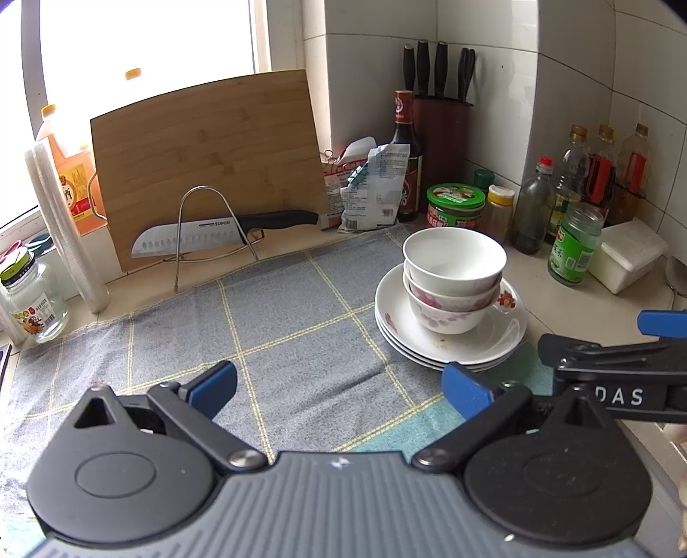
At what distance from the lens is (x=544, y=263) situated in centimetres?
48.1

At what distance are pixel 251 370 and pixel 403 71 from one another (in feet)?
1.768

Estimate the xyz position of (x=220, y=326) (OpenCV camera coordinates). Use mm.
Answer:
(-158, 49, 400)

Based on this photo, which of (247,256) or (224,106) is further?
(247,256)

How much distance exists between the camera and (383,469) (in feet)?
0.177

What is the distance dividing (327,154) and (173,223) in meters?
0.320

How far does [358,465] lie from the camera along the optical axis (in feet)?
0.181

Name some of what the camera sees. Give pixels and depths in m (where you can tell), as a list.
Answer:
- wire rack [178, 240]
- bamboo cutting board [206, 167]: 0.422 m
- grey checked cloth [280, 334]: 0.387 m

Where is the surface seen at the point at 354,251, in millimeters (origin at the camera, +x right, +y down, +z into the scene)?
(23, -62, 518)

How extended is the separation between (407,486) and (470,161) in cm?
65.6

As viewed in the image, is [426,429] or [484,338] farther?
[484,338]

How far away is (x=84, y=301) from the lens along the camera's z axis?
0.414 meters

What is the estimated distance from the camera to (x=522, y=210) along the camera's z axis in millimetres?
473

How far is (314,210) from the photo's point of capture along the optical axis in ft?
1.674

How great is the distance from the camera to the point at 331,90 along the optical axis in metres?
0.494

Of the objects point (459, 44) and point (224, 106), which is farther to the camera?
point (459, 44)

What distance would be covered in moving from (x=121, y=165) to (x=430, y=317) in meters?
0.468

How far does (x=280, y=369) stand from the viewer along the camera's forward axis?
0.347m
